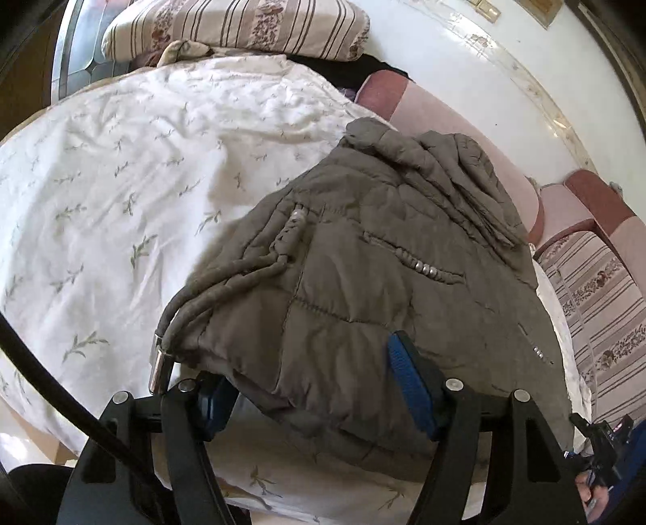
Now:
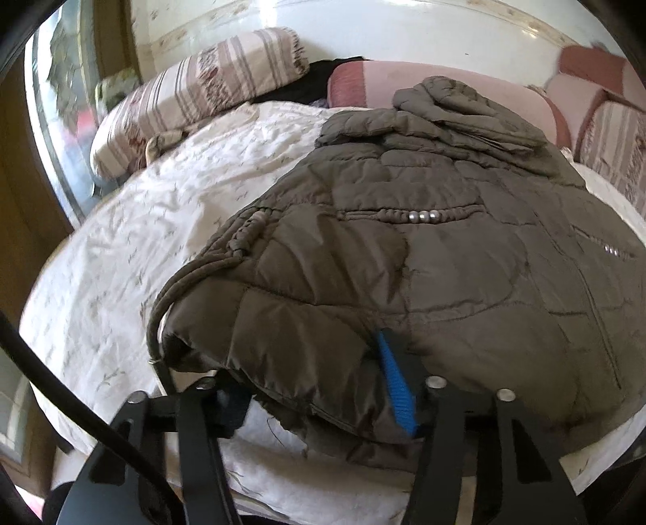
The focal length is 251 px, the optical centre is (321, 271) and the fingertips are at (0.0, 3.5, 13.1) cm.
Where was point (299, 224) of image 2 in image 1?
[336, 238]
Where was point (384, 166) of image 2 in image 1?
[403, 202]
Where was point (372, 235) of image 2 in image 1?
[390, 267]
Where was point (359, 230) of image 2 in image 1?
[381, 259]
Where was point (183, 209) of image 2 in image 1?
[196, 140]
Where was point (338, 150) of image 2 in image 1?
[368, 163]
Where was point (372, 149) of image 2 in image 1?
[393, 176]
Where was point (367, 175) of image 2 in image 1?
[390, 204]
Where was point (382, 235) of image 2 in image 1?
[396, 271]
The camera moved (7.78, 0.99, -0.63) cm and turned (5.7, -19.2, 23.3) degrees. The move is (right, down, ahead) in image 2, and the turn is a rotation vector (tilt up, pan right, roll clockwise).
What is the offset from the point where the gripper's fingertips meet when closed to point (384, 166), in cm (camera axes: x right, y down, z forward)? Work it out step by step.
In image 1: (403, 202)
Lens distortion: small
Corrected for the turn = (403, 202) rotated by (-5.7, 19.2, -23.3) degrees = (468, 171)
Parallax in x = 468 − 384 = 84 px
Pixels from centre = 468 − 321 = 147 px
Depth = (focal length × move right − pixels from centre × move ahead) ÷ parallax = (251 × 7.78 − 147 × (-0.63)) ÷ 84 = (1952.78 − (-92.61)) ÷ 84 = 2045.39 ÷ 84 = 24.3 cm
Right of the camera ≈ 6.6 cm
Down from the camera ≈ -11.1 cm
Offset = (right, down, depth) − fingertips = (6.6, -11.1, 24.3) − (0.0, 3.5, 13.1) = (6.6, -14.6, 11.2) cm
Between the fingers? no
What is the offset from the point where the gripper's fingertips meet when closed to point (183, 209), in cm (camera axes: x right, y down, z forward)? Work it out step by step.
In image 1: (196, 140)
Lens distortion: too large to triangulate
Depth by eye ≈ 28.3 cm
Right of the camera ≈ -17.9 cm
Down from the camera ≈ -8.0 cm
Offset = (right, down, depth) − fingertips = (-17.9, -8.0, 28.3) − (0.0, 3.5, 13.1) = (-17.9, -11.5, 15.2) cm
Between the fingers? no
